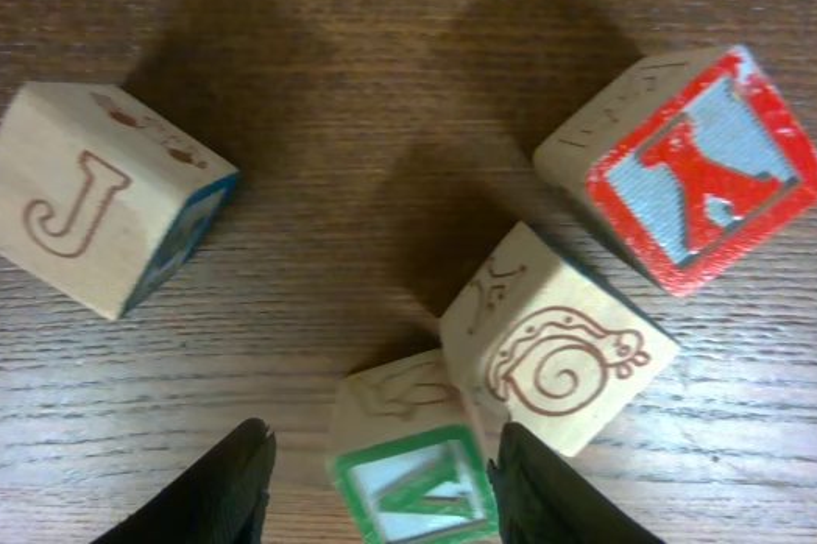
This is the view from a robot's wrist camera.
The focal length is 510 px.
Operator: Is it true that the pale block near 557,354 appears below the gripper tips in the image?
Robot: no
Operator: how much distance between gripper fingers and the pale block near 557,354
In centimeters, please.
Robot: 4 centimeters
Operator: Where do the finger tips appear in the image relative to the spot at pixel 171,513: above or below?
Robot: above
